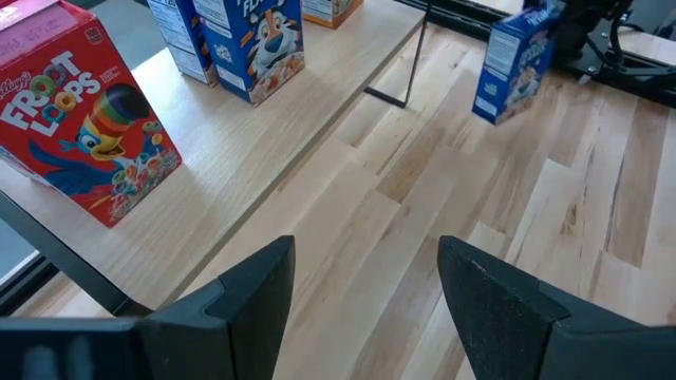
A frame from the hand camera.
The move that takes the tool tip to the blue box at (251,26), in its own frame, is 3 in to the left, 3 in up and 7 in forward.
The lateral and vertical move bringing the gripper in line with the red box at (86,140) is 6 in to the left and 1 in up.
The red box at (86,140) sits 8 in from the camera.
